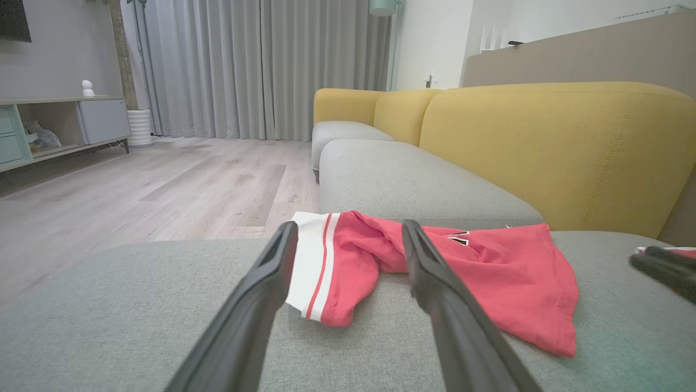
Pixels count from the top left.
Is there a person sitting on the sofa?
No, nobody is
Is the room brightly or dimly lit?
Brightly lit
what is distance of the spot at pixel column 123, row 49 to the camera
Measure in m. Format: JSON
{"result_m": 2.40}
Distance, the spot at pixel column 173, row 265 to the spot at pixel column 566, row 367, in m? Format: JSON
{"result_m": 0.42}
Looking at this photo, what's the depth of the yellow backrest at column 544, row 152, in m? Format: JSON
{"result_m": 0.75}
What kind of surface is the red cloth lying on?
A grey upholstered seat
